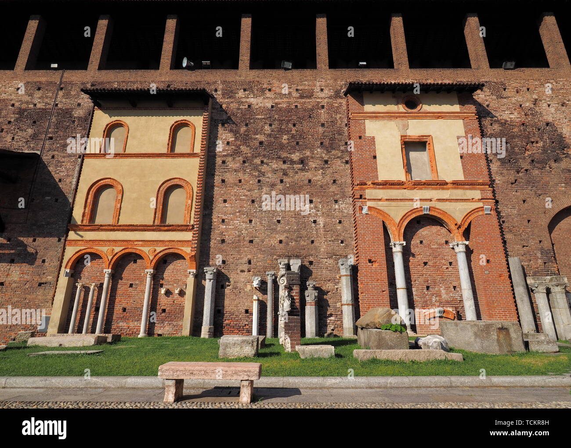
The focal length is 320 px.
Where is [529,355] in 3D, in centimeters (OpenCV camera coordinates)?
(656, 354, 852)

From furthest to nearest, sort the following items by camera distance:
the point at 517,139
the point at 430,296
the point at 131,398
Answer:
the point at 517,139 > the point at 430,296 > the point at 131,398

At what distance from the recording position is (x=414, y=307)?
12.8 m

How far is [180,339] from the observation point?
11.7m

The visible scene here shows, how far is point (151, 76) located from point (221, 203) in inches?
337

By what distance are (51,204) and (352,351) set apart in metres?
14.8

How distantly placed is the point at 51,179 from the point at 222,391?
14792 millimetres

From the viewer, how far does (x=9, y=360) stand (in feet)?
26.6

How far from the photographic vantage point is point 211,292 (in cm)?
1322

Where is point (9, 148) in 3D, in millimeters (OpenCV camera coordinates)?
(-13864, -3772, 15914)

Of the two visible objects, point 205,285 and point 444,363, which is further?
point 205,285

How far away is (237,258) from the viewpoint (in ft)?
46.1

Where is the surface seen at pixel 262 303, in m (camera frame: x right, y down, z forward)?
(-0.96, 3.38, 13.48)

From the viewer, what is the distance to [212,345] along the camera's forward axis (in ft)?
33.3

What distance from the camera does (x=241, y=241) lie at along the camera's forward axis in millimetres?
14297

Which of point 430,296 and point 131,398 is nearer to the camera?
point 131,398

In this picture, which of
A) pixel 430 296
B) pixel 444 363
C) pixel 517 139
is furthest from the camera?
pixel 517 139

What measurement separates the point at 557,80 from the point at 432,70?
6397 mm

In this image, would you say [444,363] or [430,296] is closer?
[444,363]

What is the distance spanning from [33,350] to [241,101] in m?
13.6

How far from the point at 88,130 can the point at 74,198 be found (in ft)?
12.1

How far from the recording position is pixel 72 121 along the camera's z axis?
16.3 meters
